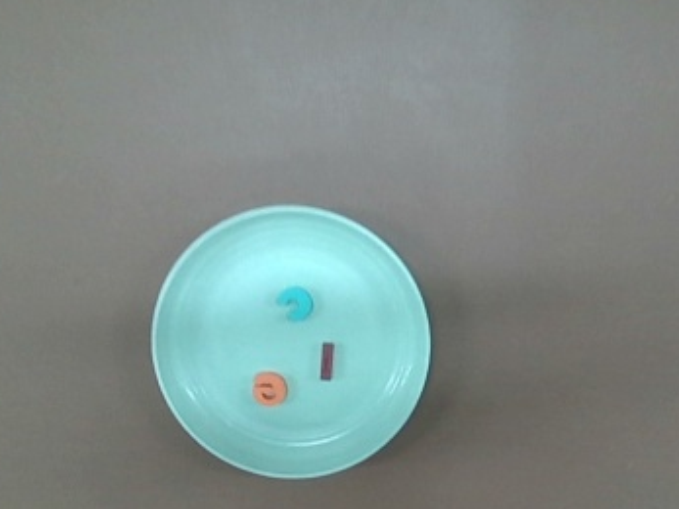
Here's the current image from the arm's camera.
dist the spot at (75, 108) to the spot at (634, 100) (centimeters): 39.4
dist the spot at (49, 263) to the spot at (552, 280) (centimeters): 36.8
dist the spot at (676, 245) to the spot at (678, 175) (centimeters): 5.0
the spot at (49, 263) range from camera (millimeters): 559
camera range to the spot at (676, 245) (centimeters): 54.8
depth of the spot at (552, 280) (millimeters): 553
